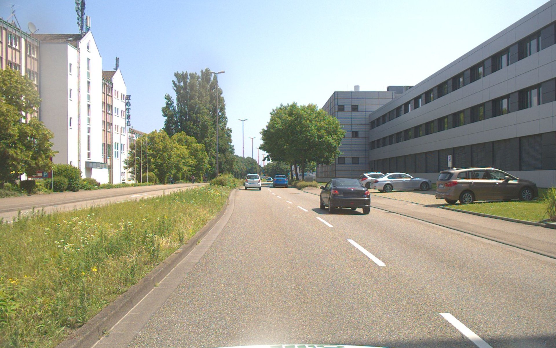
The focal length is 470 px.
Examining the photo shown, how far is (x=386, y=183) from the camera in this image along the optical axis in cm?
3687

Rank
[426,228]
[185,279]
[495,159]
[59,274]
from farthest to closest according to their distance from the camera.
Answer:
1. [495,159]
2. [426,228]
3. [185,279]
4. [59,274]

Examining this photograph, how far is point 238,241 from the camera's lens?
11.0 meters

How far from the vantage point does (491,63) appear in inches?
1452

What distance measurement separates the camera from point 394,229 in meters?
13.4

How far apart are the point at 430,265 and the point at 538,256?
2.68 metres

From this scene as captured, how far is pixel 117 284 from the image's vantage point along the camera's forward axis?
567 centimetres

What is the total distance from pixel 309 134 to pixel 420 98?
48.3 feet

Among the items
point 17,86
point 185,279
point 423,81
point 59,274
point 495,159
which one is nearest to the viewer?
point 59,274

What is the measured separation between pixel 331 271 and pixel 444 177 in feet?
53.2

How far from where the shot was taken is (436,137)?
158 ft

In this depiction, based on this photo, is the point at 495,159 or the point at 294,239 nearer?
the point at 294,239

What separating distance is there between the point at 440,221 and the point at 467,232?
2.79 metres

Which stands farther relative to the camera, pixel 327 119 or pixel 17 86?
pixel 327 119

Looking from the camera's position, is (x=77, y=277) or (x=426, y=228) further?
(x=426, y=228)

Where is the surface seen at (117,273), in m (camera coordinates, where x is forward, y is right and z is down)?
(5.77, -2.04, 1.20)

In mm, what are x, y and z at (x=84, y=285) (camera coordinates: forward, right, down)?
(5277, -2233, 1232)

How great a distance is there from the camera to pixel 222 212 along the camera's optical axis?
17.7 meters

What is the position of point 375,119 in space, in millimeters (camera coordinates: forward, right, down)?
(76540, 15264, -8050)

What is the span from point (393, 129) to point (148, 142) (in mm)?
38533

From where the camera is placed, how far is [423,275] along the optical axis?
23.9 feet

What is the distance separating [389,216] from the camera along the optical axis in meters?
18.0

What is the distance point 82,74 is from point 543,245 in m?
60.0
